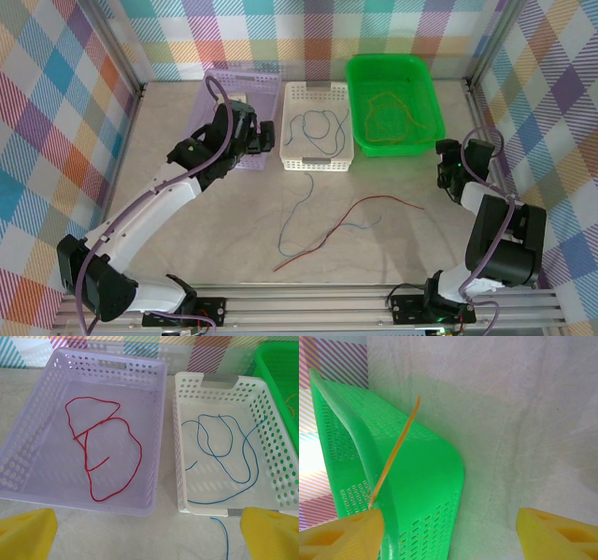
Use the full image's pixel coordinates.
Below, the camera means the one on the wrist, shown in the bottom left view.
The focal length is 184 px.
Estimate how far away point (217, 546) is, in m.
0.320
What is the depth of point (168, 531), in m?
0.326
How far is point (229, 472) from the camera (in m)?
0.384
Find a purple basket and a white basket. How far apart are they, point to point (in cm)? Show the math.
Purple basket: pixel (28, 452), depth ≈ 34.7 cm
White basket: pixel (180, 452), depth ≈ 30.6 cm
Gap across the image ≈ 28.2 cm
Depth gap = 34.7 − 30.6 = 4.1 cm
Total distance = √(gap across the image² + depth gap²) = √(28.2² + 4.1²) = 28.5 cm
